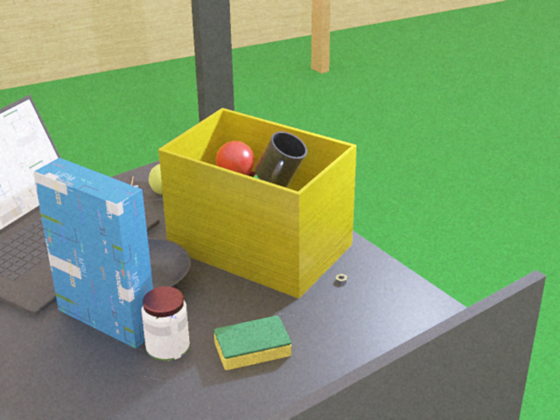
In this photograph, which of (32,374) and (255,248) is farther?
(255,248)

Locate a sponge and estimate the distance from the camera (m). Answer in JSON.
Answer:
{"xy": [252, 342], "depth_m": 1.432}

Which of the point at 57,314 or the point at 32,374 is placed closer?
the point at 32,374

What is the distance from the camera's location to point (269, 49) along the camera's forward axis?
417.4 centimetres

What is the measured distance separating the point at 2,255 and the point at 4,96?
7.399 ft

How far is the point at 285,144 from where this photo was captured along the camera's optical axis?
5.308ft

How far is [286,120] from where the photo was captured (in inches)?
139.37

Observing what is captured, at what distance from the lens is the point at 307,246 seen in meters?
1.54

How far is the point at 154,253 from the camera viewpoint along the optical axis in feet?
5.49

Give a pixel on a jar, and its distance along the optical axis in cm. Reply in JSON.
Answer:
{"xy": [165, 324], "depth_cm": 139.2}

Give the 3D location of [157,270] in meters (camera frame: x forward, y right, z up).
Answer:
(1.645, -0.229, -0.114)

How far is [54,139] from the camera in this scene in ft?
11.23

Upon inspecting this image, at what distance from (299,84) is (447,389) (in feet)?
8.60

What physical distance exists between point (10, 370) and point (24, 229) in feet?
1.32

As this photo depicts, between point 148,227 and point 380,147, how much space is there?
172.8cm

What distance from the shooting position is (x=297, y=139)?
1.60 m

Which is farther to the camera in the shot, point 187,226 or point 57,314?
point 187,226

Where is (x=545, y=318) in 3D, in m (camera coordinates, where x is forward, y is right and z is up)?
(2.476, 0.750, -0.305)

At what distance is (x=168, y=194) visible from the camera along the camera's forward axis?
5.373 feet
